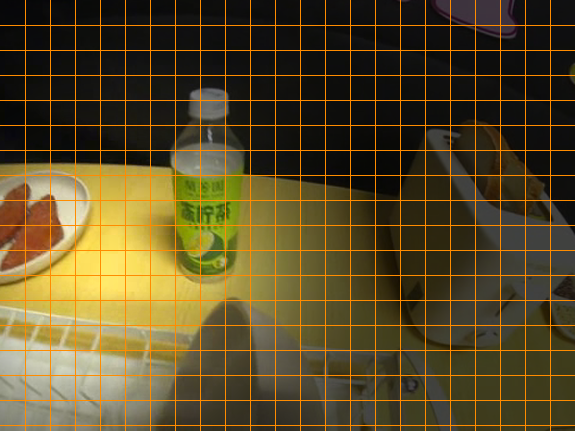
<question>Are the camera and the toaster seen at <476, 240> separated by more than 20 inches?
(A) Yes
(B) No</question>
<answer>B</answer>
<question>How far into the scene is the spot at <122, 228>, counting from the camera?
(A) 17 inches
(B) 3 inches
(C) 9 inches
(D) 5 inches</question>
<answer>A</answer>
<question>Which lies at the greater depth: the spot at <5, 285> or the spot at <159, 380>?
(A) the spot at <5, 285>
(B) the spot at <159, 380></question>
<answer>A</answer>
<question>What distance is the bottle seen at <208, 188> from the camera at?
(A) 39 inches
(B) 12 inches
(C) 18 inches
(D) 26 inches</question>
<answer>B</answer>
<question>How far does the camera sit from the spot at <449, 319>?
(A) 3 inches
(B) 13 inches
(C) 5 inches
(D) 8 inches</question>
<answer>B</answer>
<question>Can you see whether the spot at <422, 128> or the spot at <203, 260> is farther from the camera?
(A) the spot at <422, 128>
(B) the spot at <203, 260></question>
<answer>A</answer>
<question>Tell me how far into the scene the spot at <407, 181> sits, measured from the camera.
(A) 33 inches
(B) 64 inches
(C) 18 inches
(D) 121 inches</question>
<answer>C</answer>
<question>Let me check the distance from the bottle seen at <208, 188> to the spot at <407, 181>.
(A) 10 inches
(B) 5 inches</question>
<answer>A</answer>
